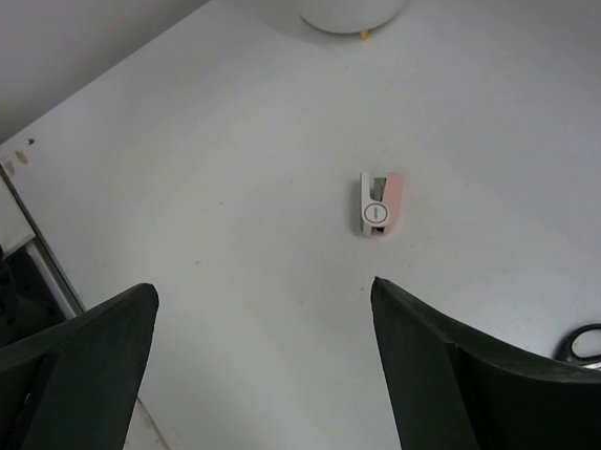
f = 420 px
is the small white-pink stapler more right than the gripper fingers yes
How far past the fingertips, in the pointing direction, is the small white-pink stapler, in centimeters? It's 20.3 cm.
